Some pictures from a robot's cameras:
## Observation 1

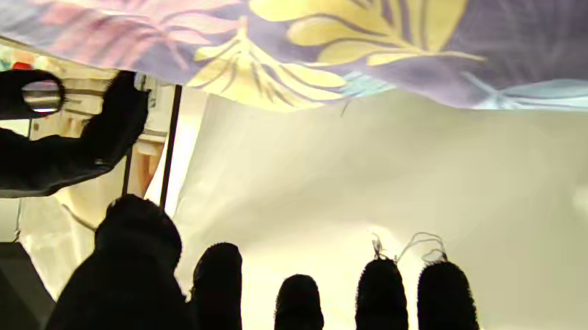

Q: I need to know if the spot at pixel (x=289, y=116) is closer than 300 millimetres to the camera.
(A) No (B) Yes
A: A
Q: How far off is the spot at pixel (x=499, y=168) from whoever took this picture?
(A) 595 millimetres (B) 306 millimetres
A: A
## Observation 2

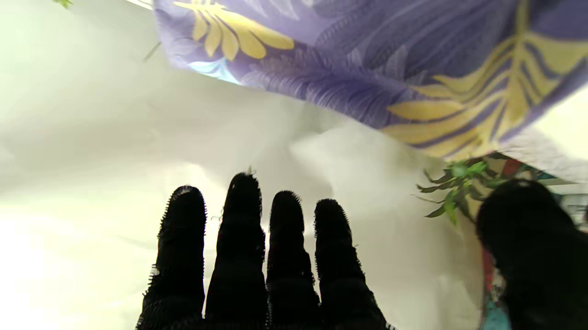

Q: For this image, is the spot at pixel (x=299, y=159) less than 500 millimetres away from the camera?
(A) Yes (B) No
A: B
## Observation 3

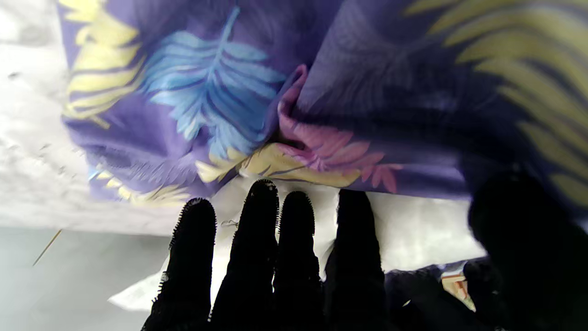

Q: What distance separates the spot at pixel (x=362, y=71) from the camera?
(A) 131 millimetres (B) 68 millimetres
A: B
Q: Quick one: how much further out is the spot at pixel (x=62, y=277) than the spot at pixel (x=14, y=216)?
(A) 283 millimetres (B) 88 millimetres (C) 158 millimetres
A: C
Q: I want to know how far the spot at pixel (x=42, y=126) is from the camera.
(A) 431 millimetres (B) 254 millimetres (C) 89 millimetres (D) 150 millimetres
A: D
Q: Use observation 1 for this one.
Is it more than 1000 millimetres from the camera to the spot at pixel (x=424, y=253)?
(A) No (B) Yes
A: A
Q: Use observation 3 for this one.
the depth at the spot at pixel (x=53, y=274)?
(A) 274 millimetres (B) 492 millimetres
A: B
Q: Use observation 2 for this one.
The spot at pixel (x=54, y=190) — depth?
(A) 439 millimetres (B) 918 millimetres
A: A
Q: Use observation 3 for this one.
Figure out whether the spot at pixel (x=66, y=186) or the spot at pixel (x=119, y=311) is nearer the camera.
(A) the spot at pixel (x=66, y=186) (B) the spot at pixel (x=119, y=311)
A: A
